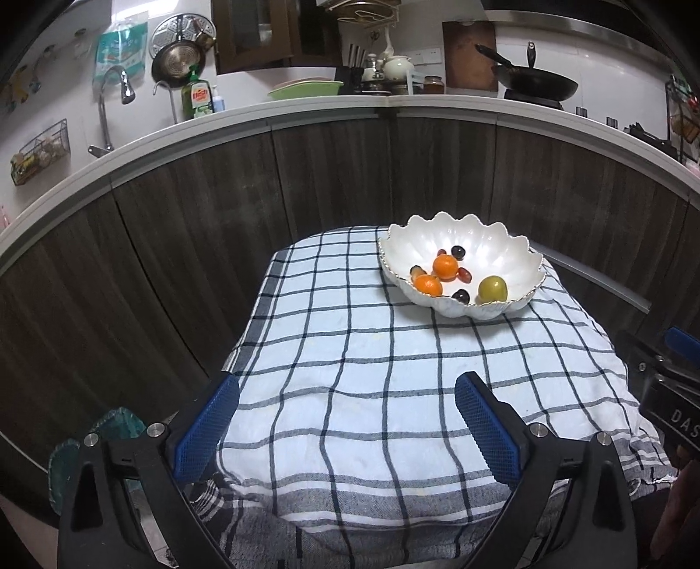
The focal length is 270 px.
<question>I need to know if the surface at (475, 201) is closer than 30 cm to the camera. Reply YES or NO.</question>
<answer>NO.</answer>
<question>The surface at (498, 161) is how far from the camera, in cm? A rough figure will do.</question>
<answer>Around 59 cm.</answer>
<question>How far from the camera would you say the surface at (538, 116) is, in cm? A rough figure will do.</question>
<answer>Around 41 cm.</answer>
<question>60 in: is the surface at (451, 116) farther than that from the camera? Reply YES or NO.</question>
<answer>NO.</answer>
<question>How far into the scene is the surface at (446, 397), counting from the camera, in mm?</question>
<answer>Around 274 mm.</answer>
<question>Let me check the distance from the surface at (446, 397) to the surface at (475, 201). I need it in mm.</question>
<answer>Around 662 mm.</answer>
